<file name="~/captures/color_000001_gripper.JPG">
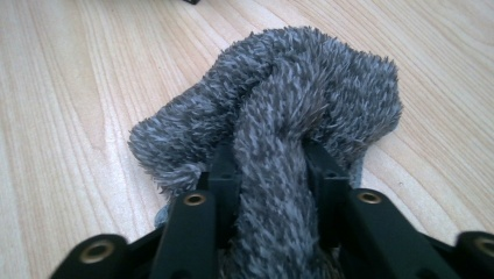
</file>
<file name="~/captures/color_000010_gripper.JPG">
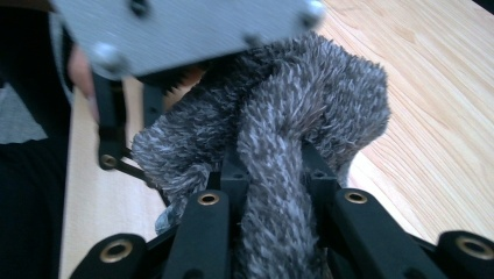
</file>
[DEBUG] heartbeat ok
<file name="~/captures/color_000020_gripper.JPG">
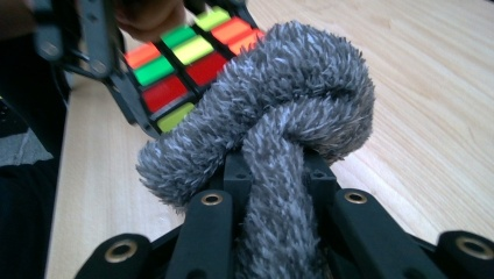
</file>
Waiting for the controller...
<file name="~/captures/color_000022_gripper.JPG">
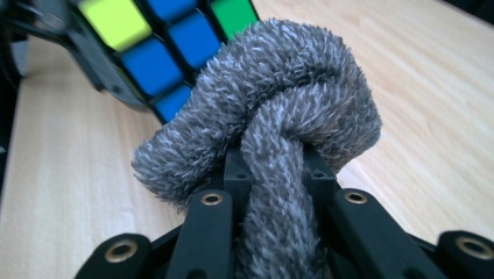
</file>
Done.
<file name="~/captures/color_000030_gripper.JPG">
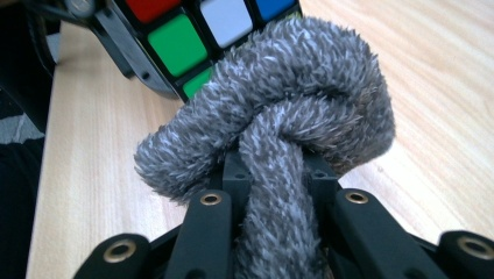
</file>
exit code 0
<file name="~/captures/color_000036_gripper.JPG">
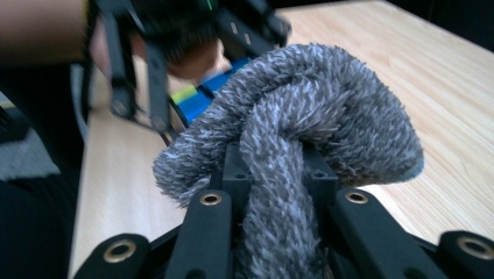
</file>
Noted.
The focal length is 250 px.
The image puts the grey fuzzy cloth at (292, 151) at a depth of 3.2 inches.
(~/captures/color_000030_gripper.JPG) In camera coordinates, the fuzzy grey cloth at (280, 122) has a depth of 3.2 inches.
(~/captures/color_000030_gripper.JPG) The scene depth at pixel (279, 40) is 3.2 inches.
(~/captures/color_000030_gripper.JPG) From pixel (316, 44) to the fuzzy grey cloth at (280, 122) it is 1.1 inches.
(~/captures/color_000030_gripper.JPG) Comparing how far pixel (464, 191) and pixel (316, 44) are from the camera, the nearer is pixel (316, 44).
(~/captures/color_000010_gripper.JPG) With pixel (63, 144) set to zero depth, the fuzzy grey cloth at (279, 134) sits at -8.7 inches.
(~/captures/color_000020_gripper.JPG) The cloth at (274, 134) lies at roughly 3.3 inches from the camera.
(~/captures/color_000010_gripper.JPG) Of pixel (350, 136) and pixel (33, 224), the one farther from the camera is pixel (33, 224).
